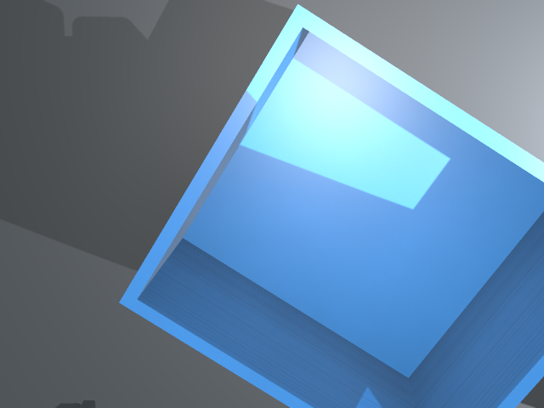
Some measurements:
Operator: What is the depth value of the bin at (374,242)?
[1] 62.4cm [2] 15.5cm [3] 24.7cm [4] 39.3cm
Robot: 3
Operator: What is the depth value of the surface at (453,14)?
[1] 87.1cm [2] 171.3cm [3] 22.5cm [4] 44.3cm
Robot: 3
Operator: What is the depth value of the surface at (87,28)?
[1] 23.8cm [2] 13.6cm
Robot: 1
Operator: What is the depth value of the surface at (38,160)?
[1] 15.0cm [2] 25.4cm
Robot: 2
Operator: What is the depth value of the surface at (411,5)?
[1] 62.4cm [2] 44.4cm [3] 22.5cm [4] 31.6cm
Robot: 3
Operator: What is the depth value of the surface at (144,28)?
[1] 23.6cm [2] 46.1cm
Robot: 1
